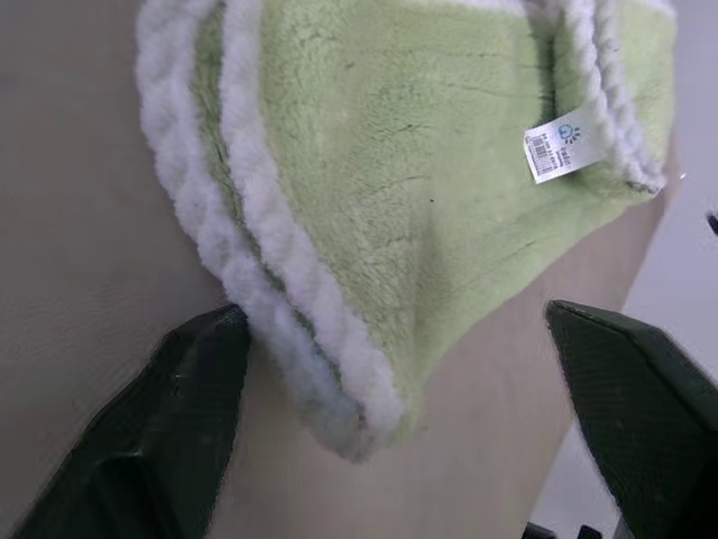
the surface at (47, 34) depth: 0.072 m
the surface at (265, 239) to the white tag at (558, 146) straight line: 0.167 m
